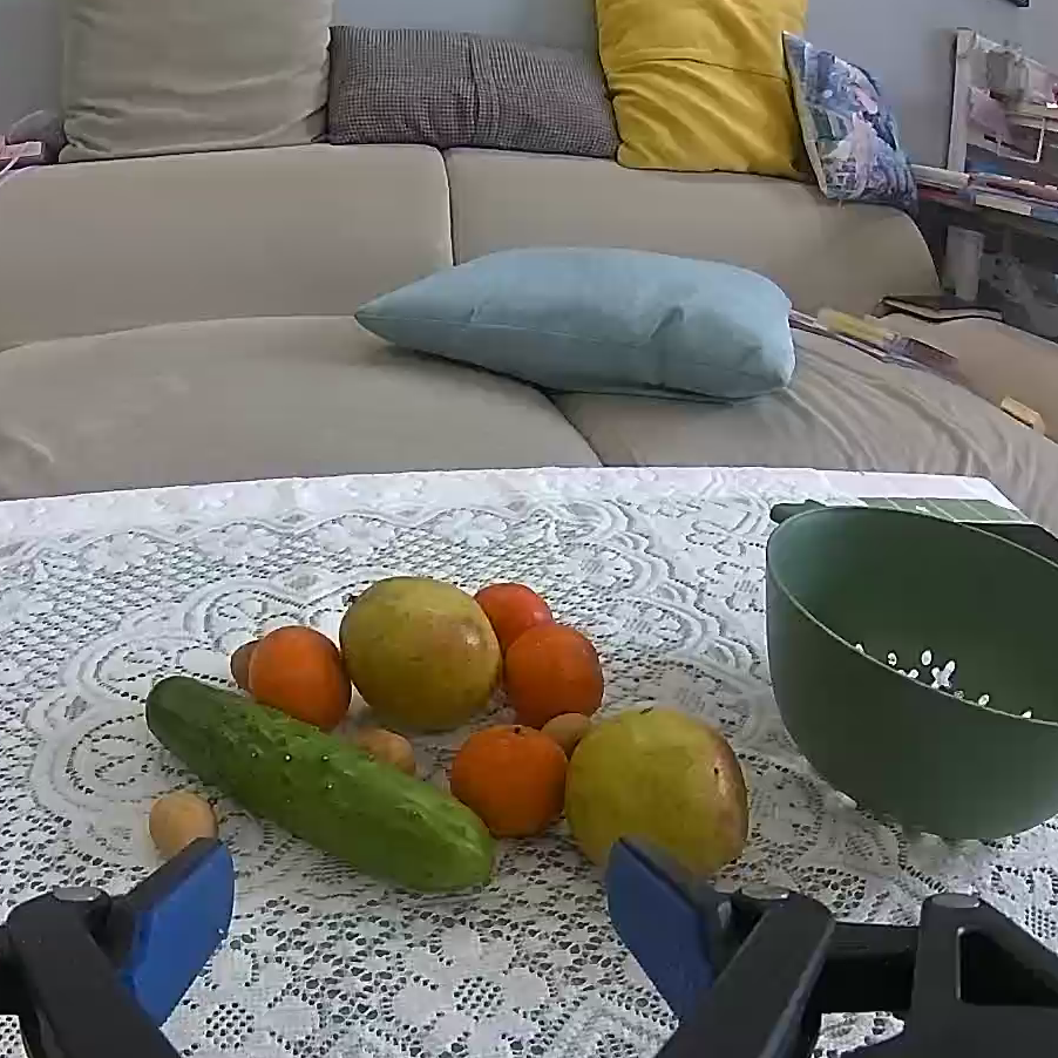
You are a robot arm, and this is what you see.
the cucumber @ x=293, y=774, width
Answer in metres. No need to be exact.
That'd be about 0.04 metres.
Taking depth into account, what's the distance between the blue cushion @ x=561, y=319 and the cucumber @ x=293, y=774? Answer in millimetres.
It comes to 667 millimetres.
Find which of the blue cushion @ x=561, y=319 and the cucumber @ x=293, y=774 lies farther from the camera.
The blue cushion is further away.
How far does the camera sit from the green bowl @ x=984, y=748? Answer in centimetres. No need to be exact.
The green bowl @ x=984, y=748 sits about 25 centimetres away.
